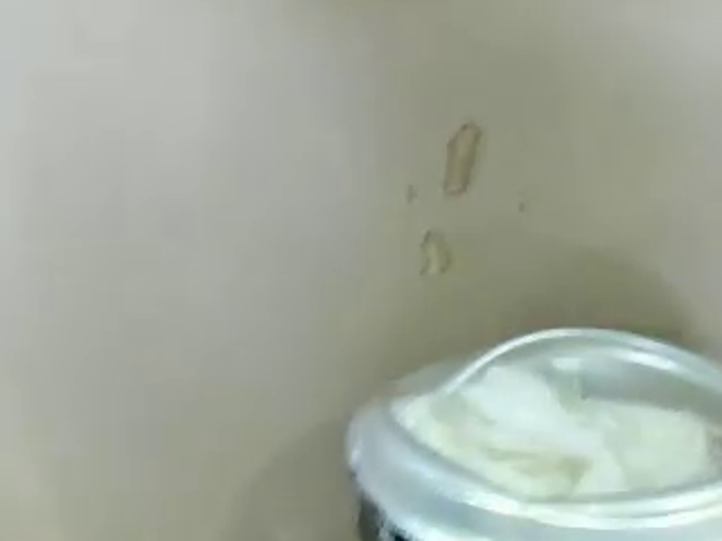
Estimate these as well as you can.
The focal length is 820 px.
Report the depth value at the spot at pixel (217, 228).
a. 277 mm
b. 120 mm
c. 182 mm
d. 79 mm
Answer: b.
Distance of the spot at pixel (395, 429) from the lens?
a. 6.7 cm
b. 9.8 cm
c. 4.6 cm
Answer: b.
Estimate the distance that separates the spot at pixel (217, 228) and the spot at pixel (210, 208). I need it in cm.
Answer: 0.3 cm
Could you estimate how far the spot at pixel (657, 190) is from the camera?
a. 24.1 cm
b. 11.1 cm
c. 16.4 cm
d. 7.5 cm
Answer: b.
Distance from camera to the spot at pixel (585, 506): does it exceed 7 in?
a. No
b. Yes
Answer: a.
